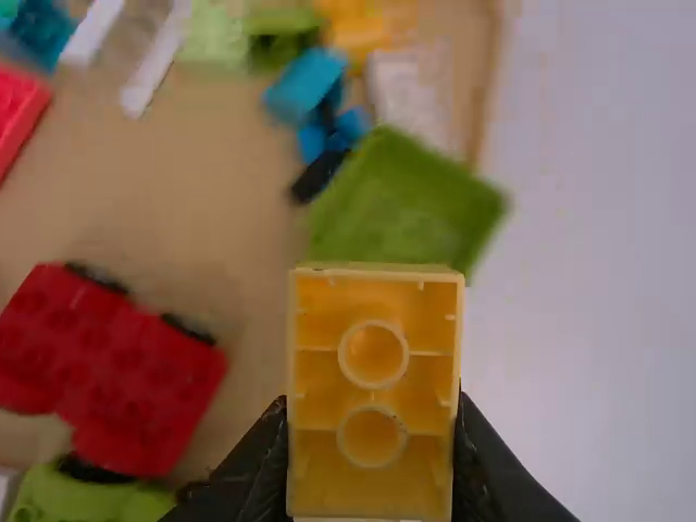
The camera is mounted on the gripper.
The 3D distance between the point at (676, 264) and the yellow brick located at (374, 397) comes to 20 centimetres.
Looking through the camera, the point at (302, 158) is about 22 centimetres away.
In terms of distance to the camera, between the point at (326, 123) and the yellow brick located at (374, 397) the larger belongs to the point at (326, 123).
The camera is separated from the point at (280, 430) by 8 centimetres.
The image puts the point at (676, 264) at a depth of 21 centimetres.
Measured point to point, the point at (326, 123) and the point at (522, 19) are 13 centimetres apart.
In this image, the depth of the point at (119, 63) is roughly 21 centimetres.
The direct distance between the point at (280, 430) and the point at (119, 63) works out to 22 centimetres.
